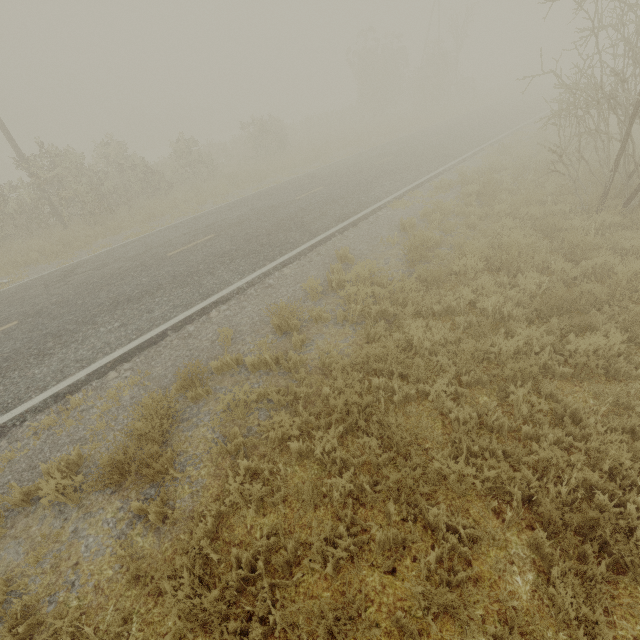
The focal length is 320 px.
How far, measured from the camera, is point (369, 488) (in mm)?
3623

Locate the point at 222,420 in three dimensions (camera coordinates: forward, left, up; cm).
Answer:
(495, 151, -155)

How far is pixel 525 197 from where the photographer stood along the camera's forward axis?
30.4 feet

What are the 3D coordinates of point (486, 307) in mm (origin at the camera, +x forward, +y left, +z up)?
(5980, -3112, 234)

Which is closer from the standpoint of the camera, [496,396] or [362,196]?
[496,396]

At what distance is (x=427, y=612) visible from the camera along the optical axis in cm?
295

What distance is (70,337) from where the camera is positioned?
710 cm

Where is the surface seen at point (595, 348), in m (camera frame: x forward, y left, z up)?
(4.80, -4.13, -0.43)

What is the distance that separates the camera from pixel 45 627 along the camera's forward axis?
10.6ft

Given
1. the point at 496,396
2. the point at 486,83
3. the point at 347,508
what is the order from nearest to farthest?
1. the point at 347,508
2. the point at 496,396
3. the point at 486,83

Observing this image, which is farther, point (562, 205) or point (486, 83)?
point (486, 83)

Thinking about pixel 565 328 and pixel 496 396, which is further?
pixel 565 328

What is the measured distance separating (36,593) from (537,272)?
9665mm

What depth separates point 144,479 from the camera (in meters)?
4.32

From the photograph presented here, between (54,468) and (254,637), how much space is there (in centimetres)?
341

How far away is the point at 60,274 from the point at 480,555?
13.0 meters

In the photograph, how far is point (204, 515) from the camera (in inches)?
156

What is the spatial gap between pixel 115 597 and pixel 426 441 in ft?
13.0

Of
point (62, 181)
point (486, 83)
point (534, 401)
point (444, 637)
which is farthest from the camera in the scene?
point (486, 83)

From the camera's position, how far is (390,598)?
10.2 ft
